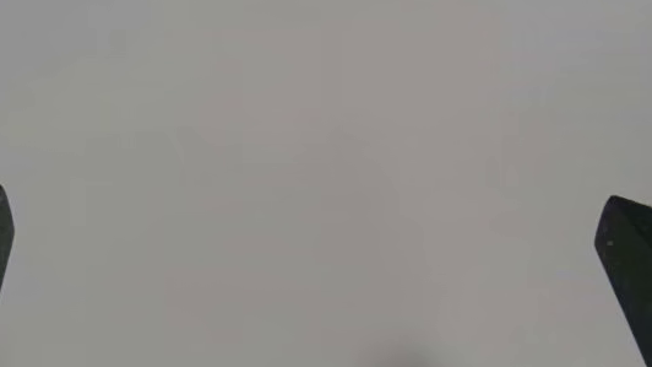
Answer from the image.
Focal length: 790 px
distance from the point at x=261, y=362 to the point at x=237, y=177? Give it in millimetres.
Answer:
Close to 61 millimetres.
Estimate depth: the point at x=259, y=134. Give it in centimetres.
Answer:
23.5 centimetres.
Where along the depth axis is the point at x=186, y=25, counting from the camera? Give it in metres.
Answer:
Roughly 0.276 metres from the viewpoint.
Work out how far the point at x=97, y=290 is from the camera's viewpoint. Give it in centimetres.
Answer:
It's about 20.3 centimetres away.
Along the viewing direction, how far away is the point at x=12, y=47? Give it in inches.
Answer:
It's 11.0 inches away.
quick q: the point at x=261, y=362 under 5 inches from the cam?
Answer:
No
